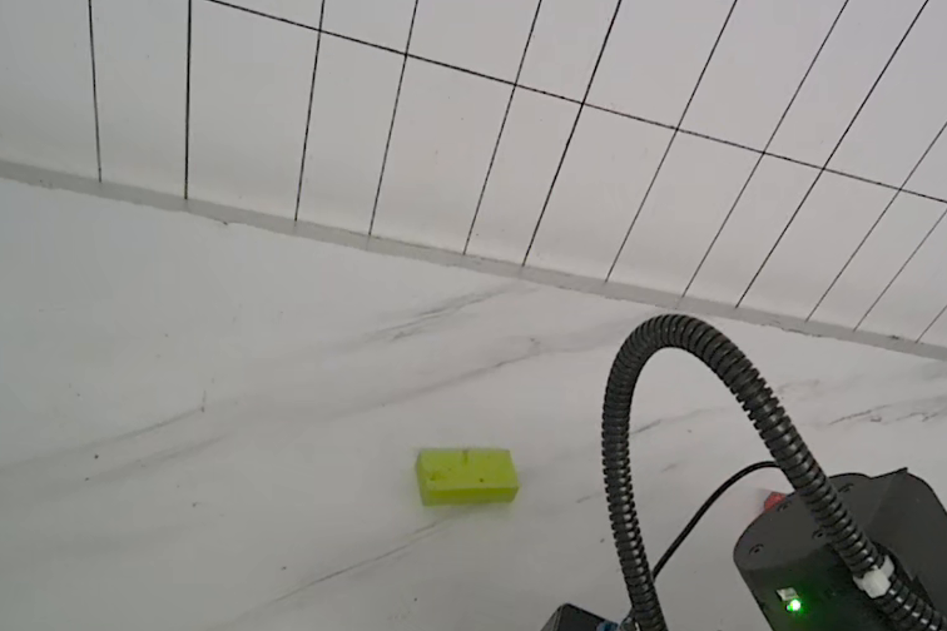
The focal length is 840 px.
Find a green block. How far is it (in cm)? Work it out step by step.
Location: (465, 475)
Edges: (416, 478), (517, 478)
Size in pixels = 517 - 416 = 101 px
Real size ≈ 6.3 cm
Depth = focal length * real size / size in pixels = 840 * 6.3 / 101 = 52.4 cm
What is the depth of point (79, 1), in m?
0.518
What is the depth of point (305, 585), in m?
0.458
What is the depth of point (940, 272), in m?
0.782
